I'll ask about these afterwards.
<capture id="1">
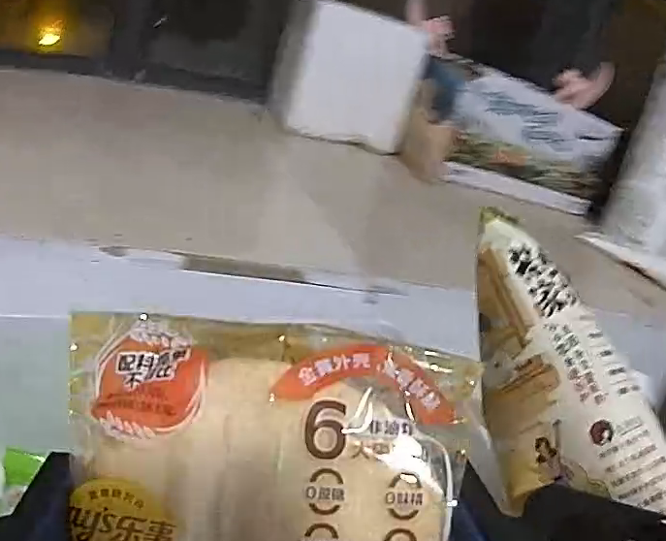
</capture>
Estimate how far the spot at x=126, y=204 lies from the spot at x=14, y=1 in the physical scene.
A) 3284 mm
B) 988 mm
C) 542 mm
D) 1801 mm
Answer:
C
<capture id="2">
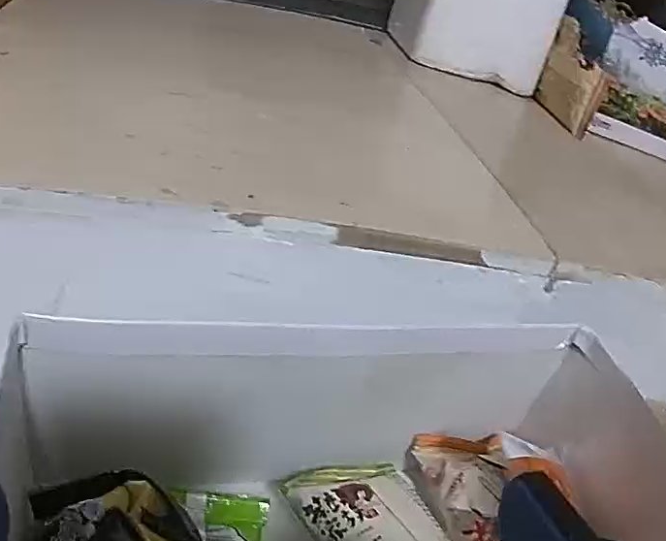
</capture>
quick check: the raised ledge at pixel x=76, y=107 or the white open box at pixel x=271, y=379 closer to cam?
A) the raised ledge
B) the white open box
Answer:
B
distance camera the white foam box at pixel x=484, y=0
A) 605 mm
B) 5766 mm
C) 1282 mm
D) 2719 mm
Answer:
A
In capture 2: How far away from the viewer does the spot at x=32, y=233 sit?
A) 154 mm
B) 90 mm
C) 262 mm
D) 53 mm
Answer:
C
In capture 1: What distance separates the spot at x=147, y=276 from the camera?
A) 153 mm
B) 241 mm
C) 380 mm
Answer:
C
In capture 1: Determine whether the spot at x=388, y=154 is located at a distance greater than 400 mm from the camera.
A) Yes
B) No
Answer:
A
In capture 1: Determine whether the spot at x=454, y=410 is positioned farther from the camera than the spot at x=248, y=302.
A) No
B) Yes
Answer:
A
